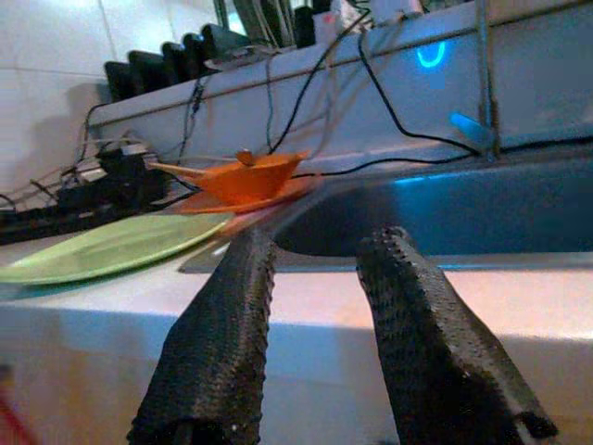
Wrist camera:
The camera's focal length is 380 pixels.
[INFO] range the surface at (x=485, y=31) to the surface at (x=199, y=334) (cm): 59.4
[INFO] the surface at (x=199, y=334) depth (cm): 6.5
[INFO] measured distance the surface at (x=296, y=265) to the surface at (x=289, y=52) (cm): 50.8
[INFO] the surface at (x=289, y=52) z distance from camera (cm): 66.6
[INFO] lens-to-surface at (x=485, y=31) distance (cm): 51.1
